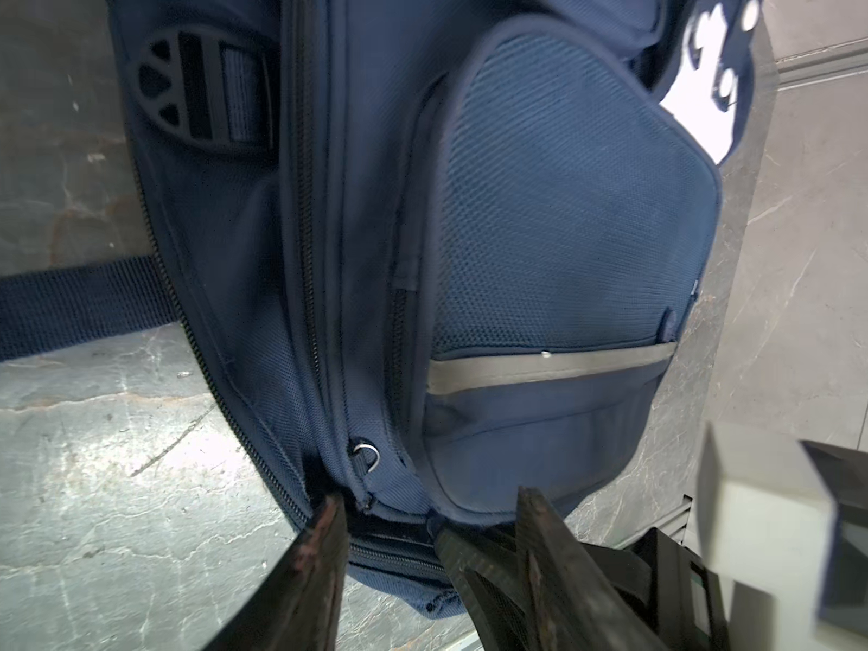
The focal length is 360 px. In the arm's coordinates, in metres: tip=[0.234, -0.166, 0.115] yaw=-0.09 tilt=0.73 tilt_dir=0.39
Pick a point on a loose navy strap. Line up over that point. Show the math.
Loose navy strap: pixel (27, 316)
Going straight down, the gripper lands at: (361, 458)
Gap right in the picture ≈ -0.081 m
Gap up in the picture ≈ 0.046 m
Picture right, in the arm's axes = (cos(yaw), sin(yaw)) = (cos(-0.09), sin(-0.09)) = (0.996, -0.090)
Picture up, in the arm's axes = (-sin(yaw), cos(yaw)) = (0.090, 0.996)
Move = gap right · picture right + gap up · picture up = -0.081 · (0.996, -0.090) + 0.046 · (0.090, 0.996) = (-0.077, 0.053) m
New position = tip + move = (0.234, -0.166) + (-0.077, 0.053) = (0.157, -0.113) m
Length of the move = √((-0.077)² + 0.053²) = 0.093 m
Lined up before the move (within 0.02 m)? 0.093 ≥ 0.02, so no
